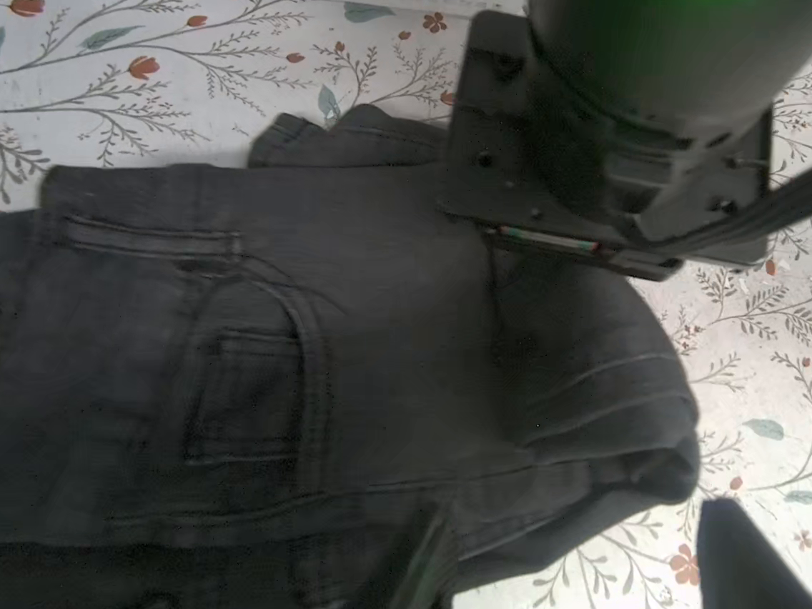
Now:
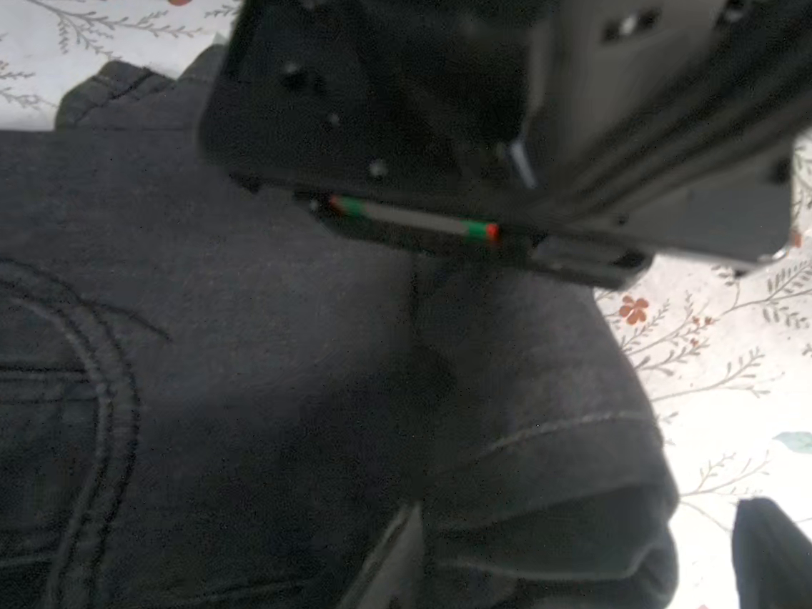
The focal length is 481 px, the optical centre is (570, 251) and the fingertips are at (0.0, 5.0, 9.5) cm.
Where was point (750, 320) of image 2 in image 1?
[730, 330]
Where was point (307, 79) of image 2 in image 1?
[491, 159]
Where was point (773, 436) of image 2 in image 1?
[745, 422]
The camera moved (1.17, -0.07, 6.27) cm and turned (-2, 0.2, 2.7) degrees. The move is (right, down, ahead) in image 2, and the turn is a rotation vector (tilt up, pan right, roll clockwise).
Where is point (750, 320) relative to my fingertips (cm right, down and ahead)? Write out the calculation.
Same point in image 1: (730, 330)
Lens distortion: small, but non-square pixels can throw off triangulation
Estimated depth ≈ 23.4 cm
Right of the camera ≈ 8.8 cm
Down from the camera ≈ 3.2 cm
From the fingertips = (right, down, depth) - fingertips = (8.8, 3.2, 23.4) - (0.0, 5.0, 9.5) = (8.8, -1.8, 13.9) cm
Would closing now pinch that exact spot? no
